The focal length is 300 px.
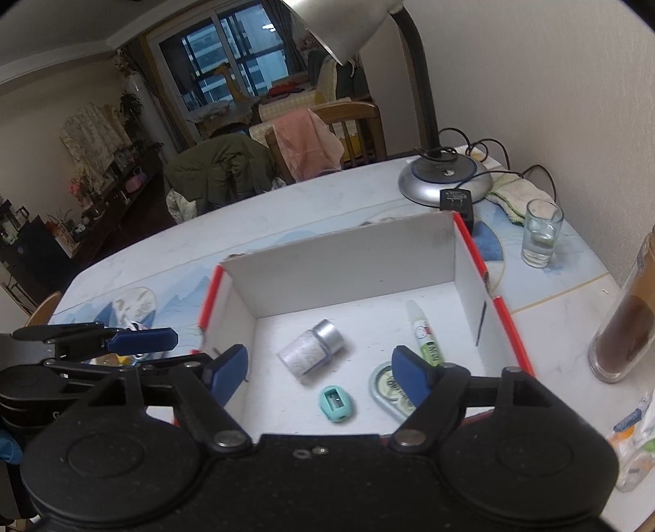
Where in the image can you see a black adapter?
[456,200]

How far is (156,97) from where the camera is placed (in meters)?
3.697

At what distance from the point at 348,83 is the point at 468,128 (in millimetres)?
1370

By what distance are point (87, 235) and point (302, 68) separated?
378.7 cm

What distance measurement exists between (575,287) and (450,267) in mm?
187

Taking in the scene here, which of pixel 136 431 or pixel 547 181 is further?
pixel 547 181

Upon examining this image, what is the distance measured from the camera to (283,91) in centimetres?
301.3

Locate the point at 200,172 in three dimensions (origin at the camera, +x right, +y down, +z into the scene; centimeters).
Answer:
(-56.6, -50.6, 129.2)

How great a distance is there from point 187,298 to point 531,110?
0.759 meters

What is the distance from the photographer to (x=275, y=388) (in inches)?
13.47

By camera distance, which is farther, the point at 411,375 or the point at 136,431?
the point at 411,375

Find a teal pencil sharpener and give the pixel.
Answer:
(336, 403)

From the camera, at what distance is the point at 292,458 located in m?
0.051

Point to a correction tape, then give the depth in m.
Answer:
[385,388], 0.291 m

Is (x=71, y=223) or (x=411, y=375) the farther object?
(x=71, y=223)

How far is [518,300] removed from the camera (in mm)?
323

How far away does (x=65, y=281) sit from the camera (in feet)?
6.599

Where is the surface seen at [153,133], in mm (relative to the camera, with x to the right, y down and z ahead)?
(-2641, -2305, 3866)

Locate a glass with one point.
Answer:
(540, 237)

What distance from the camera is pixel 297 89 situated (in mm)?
2990

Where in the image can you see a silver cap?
[329,335]

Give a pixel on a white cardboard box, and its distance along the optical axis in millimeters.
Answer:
(339,266), 361 millimeters

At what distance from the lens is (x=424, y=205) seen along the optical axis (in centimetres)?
50.2
